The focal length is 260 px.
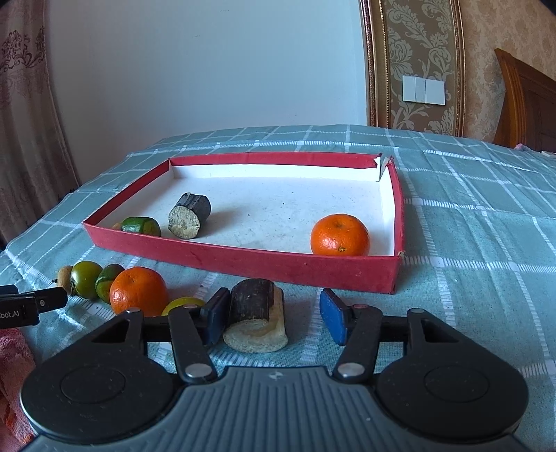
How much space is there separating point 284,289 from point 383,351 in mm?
84

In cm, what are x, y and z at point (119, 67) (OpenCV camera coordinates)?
(-59.3, -62.7, 70.8)

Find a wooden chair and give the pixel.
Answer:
(528,101)

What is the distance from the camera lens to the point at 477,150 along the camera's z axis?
0.420 m

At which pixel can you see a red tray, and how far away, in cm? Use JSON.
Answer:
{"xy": [243, 263], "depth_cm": 18.4}

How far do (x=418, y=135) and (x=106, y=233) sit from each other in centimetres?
62.5

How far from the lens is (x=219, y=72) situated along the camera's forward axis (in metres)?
0.748

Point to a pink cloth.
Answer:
[14,351]

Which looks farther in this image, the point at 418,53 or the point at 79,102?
the point at 79,102

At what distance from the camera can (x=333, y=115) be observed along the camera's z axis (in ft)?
2.681

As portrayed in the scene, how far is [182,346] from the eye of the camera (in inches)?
2.59

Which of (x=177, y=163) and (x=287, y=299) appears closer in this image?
(x=287, y=299)

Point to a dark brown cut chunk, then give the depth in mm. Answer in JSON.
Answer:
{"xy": [255, 320], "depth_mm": 118}

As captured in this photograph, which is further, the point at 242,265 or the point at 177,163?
the point at 177,163

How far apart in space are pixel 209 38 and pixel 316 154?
0.715 meters

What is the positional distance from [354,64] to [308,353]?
0.884m

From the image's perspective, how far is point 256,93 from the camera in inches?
30.97

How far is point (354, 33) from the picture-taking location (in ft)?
2.103

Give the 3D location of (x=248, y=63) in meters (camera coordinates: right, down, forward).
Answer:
(-0.090, -0.560, 0.728)

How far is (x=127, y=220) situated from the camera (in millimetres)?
231

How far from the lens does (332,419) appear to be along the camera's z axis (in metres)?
0.041
